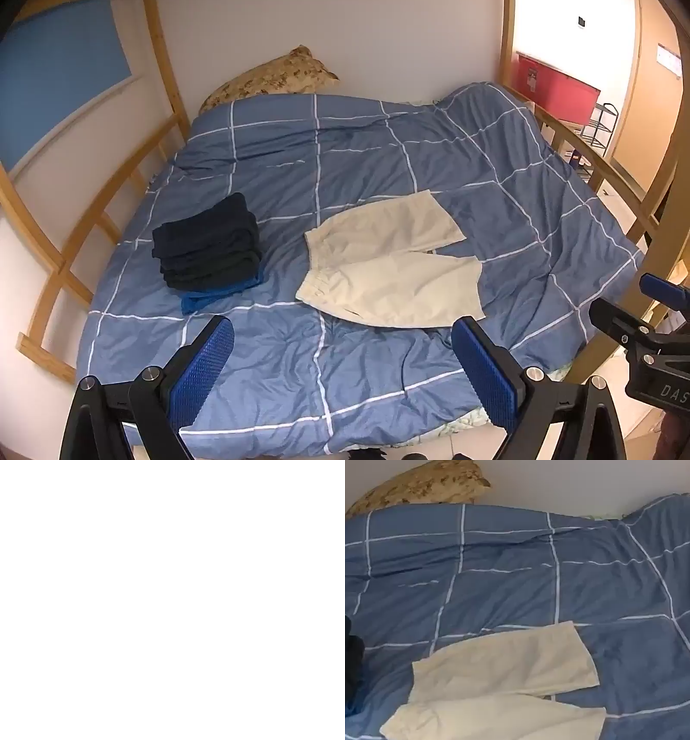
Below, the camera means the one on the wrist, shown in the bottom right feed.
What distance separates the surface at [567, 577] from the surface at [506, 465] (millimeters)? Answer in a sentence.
The vector from the surface at [567, 577] to the surface at [506, 465] has a length of 696 mm.

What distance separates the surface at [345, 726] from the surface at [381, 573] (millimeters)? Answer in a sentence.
The vector from the surface at [345, 726] to the surface at [381, 573] has a length of 608 mm.

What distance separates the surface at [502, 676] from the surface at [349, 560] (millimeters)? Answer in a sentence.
The vector from the surface at [502, 676] to the surface at [349, 560] has a length of 762 mm.

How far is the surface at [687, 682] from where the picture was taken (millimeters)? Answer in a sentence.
The depth of the surface at [687, 682] is 578 mm.

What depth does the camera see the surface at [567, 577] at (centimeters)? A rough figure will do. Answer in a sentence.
Along the camera's viewing axis, the surface at [567, 577] is 94 cm out.

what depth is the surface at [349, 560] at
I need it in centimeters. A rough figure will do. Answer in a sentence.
The depth of the surface at [349, 560] is 104 cm.

